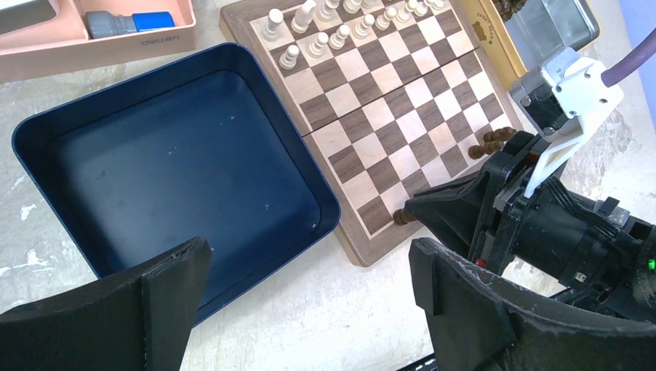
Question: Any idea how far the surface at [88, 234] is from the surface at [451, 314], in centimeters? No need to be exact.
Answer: 29 centimeters

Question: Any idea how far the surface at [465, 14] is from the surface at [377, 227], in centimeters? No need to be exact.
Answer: 30 centimeters

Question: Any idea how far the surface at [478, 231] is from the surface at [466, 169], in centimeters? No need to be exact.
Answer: 17 centimeters

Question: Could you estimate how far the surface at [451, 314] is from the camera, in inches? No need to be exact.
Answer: 4 inches

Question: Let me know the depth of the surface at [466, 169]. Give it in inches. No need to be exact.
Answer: 16 inches

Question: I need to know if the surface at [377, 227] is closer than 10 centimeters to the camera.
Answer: No

